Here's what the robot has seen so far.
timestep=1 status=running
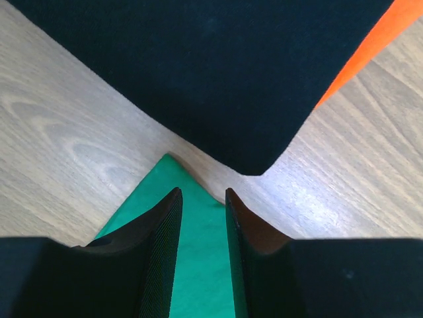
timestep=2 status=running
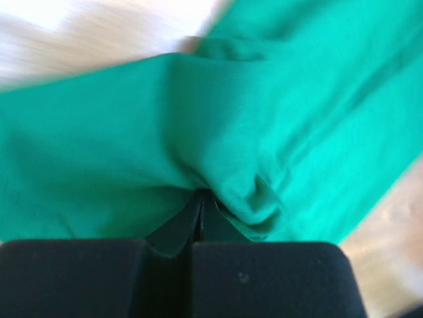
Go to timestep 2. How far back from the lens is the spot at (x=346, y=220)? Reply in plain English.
Close to 0.227 metres.

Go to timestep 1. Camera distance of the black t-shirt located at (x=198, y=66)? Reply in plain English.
0.088 metres, roughly.

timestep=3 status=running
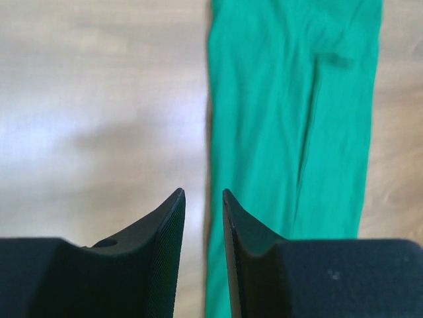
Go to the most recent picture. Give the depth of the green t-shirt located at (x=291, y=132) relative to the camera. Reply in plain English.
Close to 0.285 metres.

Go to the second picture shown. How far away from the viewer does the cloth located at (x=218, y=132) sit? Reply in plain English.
Around 0.136 metres.

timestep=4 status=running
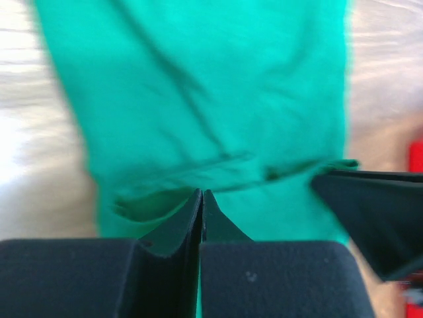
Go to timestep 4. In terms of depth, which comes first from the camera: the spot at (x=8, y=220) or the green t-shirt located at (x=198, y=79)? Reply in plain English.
The spot at (x=8, y=220).

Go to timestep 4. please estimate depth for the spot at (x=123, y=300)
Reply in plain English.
The depth is 0.032 metres.

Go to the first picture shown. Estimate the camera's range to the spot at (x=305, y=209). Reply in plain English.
Somewhere near 0.198 metres.

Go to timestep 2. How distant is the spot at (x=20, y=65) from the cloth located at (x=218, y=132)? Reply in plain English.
roughly 0.089 metres

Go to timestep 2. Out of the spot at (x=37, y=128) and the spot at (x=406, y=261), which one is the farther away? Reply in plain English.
I'd go with the spot at (x=406, y=261).

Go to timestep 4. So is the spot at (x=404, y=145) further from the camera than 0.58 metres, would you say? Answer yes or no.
No

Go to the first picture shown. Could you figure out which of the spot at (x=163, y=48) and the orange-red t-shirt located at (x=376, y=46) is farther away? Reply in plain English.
It's the orange-red t-shirt located at (x=376, y=46).

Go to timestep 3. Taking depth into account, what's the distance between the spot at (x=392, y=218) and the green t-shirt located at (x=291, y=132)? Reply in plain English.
roughly 0.220 metres

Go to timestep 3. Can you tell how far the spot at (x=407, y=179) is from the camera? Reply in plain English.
Looks like 0.372 metres.

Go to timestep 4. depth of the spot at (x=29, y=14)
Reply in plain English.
0.112 metres.

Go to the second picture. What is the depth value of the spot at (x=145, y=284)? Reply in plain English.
The depth is 0.039 metres.

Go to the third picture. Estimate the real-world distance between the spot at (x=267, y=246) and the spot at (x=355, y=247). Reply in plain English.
Somewhere around 0.040 metres.

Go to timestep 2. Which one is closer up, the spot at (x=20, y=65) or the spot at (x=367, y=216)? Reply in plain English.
The spot at (x=20, y=65) is in front.

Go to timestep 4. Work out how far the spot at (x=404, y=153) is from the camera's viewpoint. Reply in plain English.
0.326 metres.

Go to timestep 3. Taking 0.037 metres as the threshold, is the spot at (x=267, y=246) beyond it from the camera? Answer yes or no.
Yes

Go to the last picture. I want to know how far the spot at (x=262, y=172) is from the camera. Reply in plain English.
About 0.193 metres.

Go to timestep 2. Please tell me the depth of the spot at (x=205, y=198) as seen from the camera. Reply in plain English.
Looks like 0.126 metres.

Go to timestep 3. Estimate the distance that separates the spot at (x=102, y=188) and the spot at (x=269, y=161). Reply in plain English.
roughly 0.165 metres

